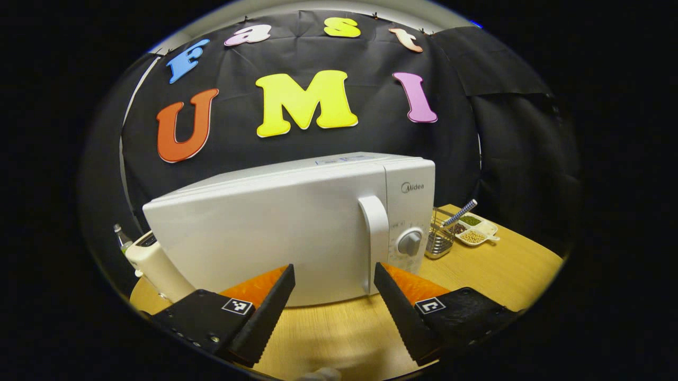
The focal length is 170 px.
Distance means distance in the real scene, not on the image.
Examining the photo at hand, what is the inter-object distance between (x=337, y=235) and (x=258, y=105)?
1.749 feet

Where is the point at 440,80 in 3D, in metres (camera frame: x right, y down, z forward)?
(0.513, -0.643, 0.543)

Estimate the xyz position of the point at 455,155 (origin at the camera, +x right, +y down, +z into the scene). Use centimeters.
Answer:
(53.0, -19.4, 61.5)

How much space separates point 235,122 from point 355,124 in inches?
15.90

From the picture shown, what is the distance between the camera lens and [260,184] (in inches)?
5.88

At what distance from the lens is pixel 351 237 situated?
0.180 m

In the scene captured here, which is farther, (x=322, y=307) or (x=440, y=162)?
(x=440, y=162)

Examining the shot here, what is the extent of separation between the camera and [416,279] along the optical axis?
100mm

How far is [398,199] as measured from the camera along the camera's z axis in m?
0.178

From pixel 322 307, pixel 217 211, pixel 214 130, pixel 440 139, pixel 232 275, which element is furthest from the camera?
pixel 440 139

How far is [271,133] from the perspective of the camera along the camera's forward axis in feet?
1.554

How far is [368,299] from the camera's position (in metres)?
0.226

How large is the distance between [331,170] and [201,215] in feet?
0.503

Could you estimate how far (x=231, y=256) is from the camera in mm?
156

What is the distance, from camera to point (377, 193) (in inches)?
6.80

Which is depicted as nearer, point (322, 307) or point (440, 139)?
point (322, 307)

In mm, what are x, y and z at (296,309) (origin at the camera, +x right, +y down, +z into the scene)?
(-67, 217, 209)

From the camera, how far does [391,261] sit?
20.5 cm

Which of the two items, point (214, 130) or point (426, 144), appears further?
point (426, 144)

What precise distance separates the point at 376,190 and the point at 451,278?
0.271m

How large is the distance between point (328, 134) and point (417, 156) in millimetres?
353

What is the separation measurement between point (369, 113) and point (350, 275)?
1.855 feet

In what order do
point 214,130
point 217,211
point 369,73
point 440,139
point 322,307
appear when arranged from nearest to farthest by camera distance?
point 217,211 → point 322,307 → point 214,130 → point 369,73 → point 440,139
